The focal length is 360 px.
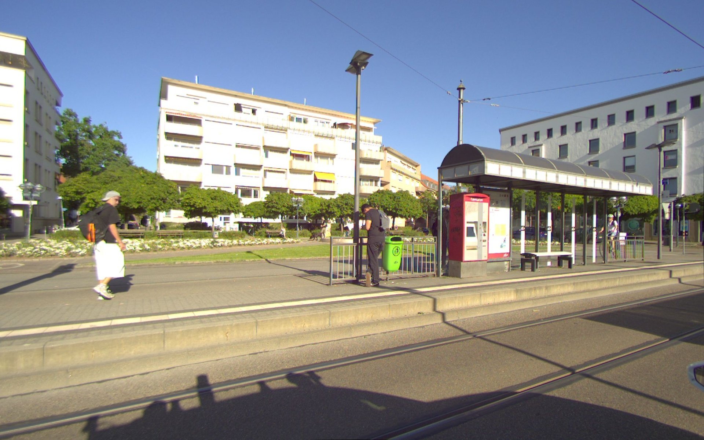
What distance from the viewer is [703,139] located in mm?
40251

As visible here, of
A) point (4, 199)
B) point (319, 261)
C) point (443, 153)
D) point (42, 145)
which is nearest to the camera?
point (443, 153)

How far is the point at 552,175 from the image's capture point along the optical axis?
8842 millimetres

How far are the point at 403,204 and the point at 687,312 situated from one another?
34801mm

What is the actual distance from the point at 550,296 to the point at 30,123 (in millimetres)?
49933

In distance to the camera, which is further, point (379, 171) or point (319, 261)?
point (379, 171)

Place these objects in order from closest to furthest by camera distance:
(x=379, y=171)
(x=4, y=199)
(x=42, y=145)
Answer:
1. (x=4, y=199)
2. (x=42, y=145)
3. (x=379, y=171)

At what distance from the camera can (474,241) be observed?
28.1 feet

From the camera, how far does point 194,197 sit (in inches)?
1207

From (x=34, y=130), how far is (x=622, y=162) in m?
70.5

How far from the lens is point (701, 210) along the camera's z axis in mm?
32439

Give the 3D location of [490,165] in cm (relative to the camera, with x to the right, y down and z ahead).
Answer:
(292, -118, 776)

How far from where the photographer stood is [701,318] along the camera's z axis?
19.9ft

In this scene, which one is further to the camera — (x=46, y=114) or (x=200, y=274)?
(x=46, y=114)

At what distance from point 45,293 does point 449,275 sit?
7.88 meters

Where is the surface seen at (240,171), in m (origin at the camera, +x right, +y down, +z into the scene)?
(-15.67, -6.81, 49.54)

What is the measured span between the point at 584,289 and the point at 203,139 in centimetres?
4768

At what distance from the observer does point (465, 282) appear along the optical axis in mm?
7177

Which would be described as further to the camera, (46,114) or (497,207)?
(46,114)

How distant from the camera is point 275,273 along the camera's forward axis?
8.91 m

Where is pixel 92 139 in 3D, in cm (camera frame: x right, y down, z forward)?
(-4429, -1352, 6110)

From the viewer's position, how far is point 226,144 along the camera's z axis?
1910 inches

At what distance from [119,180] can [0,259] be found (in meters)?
18.4
